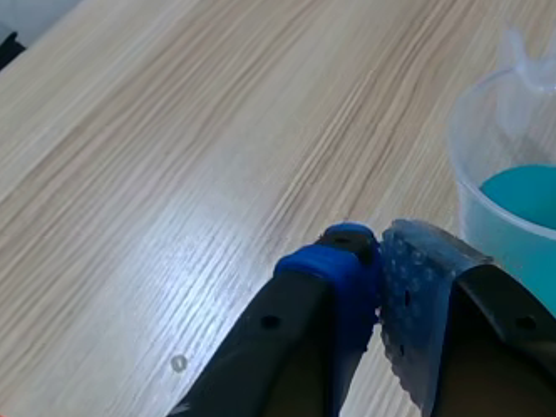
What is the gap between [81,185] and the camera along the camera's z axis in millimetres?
347

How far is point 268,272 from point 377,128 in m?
0.105

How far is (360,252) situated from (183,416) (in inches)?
1.94

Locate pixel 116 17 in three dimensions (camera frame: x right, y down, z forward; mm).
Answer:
(-103, -123, 434)

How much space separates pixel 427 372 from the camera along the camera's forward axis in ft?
0.338

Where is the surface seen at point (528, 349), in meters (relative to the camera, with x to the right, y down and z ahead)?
(0.030, 0.017, 0.077)

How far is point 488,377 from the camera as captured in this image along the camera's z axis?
0.277ft

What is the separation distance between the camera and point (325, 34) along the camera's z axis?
40.5 cm

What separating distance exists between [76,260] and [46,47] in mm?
170

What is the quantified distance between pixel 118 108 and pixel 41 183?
0.063m

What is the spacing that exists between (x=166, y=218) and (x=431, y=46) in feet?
0.618

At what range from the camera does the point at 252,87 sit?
0.382m

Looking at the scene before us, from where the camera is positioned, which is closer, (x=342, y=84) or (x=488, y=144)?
(x=488, y=144)

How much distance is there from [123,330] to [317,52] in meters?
0.202

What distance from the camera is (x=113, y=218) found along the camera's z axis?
0.331 metres

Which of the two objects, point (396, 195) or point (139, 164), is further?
point (139, 164)

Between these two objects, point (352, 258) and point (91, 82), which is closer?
point (352, 258)

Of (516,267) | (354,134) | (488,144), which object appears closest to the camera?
(516,267)

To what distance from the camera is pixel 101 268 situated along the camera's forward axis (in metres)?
0.313

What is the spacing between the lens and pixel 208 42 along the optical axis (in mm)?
410

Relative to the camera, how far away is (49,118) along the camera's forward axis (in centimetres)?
38.1

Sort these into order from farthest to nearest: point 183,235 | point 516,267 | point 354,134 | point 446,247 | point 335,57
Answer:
point 335,57 → point 354,134 → point 183,235 → point 516,267 → point 446,247

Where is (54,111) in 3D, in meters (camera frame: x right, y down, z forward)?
(-0.126, -0.055, 0.384)
